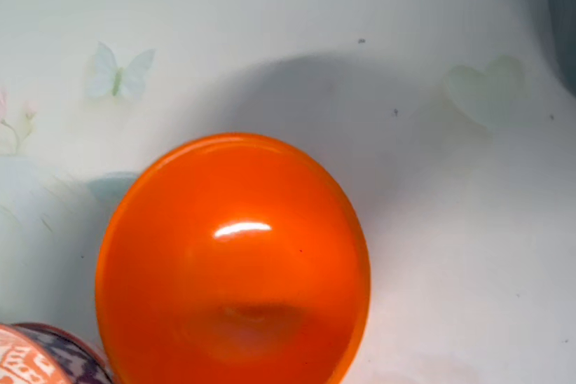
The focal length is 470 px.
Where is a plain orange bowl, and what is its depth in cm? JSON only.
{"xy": [234, 284], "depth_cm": 23.1}
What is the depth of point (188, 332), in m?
0.222
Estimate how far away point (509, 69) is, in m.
0.217
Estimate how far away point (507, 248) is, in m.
0.208
